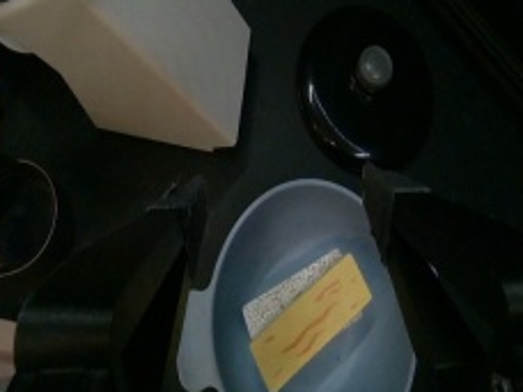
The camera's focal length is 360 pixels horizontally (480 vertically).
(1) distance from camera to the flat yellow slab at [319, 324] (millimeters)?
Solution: 216mm
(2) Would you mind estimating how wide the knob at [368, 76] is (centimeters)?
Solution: 2.6cm
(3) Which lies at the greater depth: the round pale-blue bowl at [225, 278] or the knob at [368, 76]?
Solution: The knob
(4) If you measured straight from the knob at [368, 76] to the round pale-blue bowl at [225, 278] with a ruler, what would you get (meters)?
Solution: 0.154m
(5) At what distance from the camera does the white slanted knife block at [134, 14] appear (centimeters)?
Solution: 18.2cm
